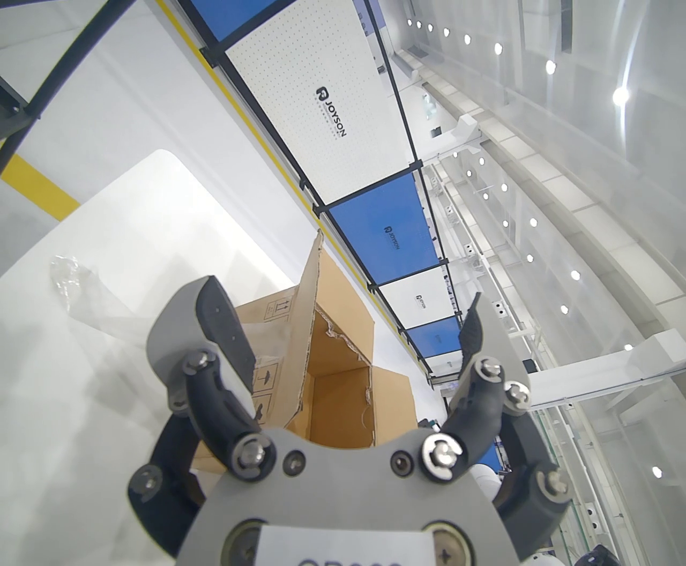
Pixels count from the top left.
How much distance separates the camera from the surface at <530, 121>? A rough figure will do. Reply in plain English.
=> The surface at <530, 121> sits 18 feet from the camera.
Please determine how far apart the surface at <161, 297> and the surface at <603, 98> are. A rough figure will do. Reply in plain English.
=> From the surface at <161, 297> to the surface at <603, 98> it is 21 feet.
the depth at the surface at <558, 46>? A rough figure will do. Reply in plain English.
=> The surface at <558, 46> has a depth from the camera of 13 feet.
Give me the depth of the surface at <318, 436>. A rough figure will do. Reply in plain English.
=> The surface at <318, 436> is at a depth of 2 feet.
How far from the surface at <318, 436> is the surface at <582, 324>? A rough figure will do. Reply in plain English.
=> The surface at <582, 324> and the surface at <318, 436> are 24 feet apart.
